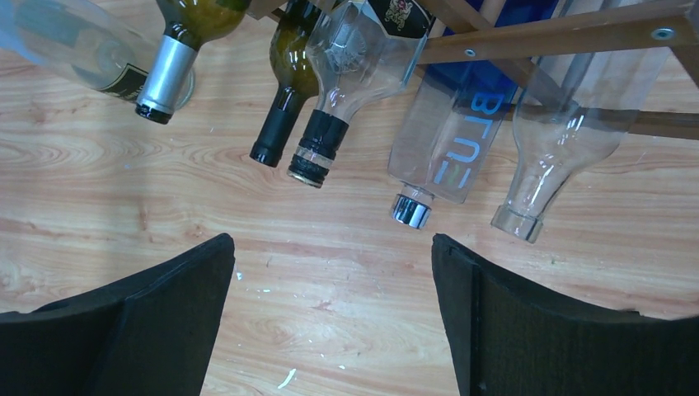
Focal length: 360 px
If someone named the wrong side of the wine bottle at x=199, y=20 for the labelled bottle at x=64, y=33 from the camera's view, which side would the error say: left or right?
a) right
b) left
a) right
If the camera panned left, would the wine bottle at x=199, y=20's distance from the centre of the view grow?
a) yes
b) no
b) no
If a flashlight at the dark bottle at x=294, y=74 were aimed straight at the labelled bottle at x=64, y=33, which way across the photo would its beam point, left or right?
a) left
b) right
a) left
